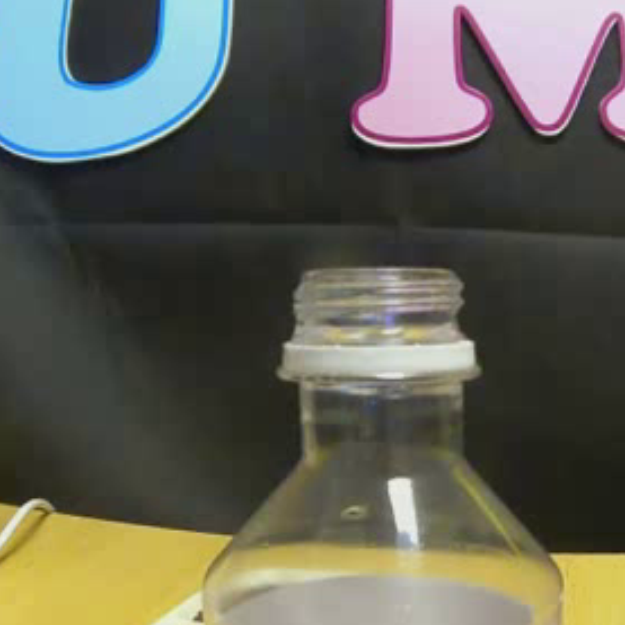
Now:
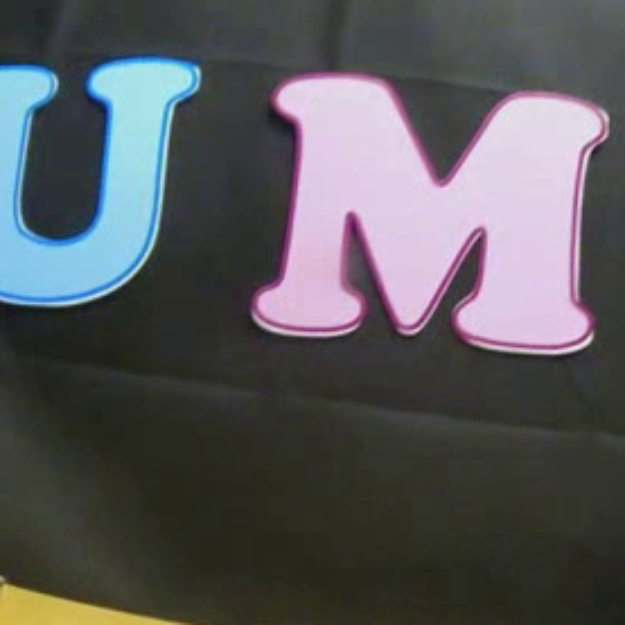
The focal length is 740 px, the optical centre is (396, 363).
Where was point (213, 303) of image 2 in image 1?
[301, 131]
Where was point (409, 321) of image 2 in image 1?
[548, 119]
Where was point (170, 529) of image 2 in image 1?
[266, 419]
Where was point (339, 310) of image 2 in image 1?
[460, 113]
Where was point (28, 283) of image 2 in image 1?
[79, 136]
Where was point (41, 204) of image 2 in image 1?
[91, 50]
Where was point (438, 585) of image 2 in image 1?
[623, 468]
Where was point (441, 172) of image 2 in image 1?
out of view
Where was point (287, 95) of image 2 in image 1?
out of view
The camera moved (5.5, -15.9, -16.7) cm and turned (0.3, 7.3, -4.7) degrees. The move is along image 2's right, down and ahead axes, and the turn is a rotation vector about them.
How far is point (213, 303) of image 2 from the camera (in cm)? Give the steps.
Match in image 1: (301, 131)
Lens distortion: too large to triangulate
Estimated depth ≈ 73.4 cm
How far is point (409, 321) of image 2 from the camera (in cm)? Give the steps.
Match in image 1: (548, 119)
Lens distortion: too large to triangulate
Estimated depth ≈ 73.3 cm
